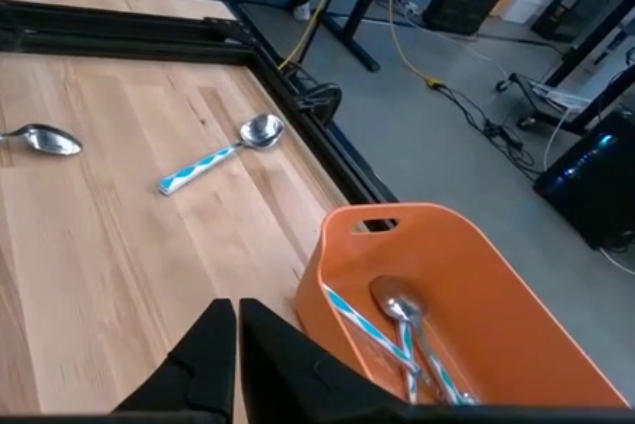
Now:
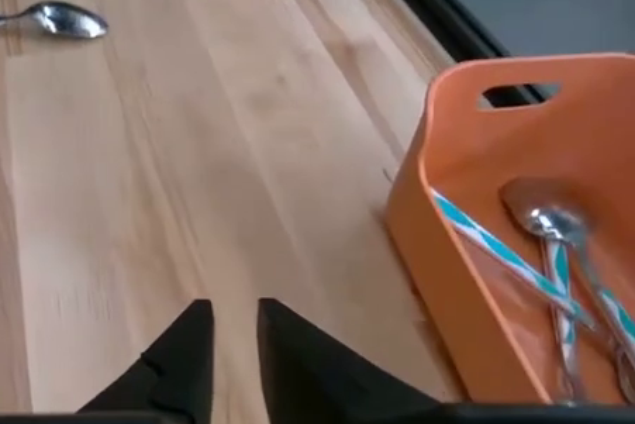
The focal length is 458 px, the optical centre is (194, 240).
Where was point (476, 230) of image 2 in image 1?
[353, 314]
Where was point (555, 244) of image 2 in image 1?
[403, 323]
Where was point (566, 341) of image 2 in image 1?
[412, 391]
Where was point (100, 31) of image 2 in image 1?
[76, 150]
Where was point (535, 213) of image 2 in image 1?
[391, 302]
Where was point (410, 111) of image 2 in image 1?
[309, 224]
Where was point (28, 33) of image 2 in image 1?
[16, 147]
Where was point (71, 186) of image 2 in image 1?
[63, 279]
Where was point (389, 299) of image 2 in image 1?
hidden
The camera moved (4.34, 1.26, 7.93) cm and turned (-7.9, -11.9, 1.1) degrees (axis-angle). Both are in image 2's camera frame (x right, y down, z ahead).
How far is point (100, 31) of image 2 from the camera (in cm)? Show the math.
In image 1: (76, 150)
Lens distortion: small
Without the rotation = (76, 150) rotated by (7.9, 11.9, -1.1) degrees = (169, 87)
Disparity in x = 169 - 100 = 69 px
Pixels from centre = 169 - 194 = -25 px
Depth = (focal length * move right - pixels from centre * move ahead) / disparity = (458 * 4.34 - (-25) * 7.93) / 69 = (1987.72 - (-198.25)) / 69 = 2185.97 / 69 = 31.7 cm
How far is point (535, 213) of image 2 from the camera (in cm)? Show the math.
In image 1: (391, 302)
Lens distortion: small
Without the rotation = (391, 302) rotated by (7.9, 11.9, -1.1) degrees = (515, 237)
Disparity in y = 237 - 213 = 24 px
Pixels from centre = 237 - 240 = -3 px
Depth = (focal length * move down - pixels from centre * move ahead) / disparity = (458 * 1.26 - (-3) * 7.93) / 24 = (577.08 - (-23.79)) / 24 = 600.87 / 24 = 25.0 cm
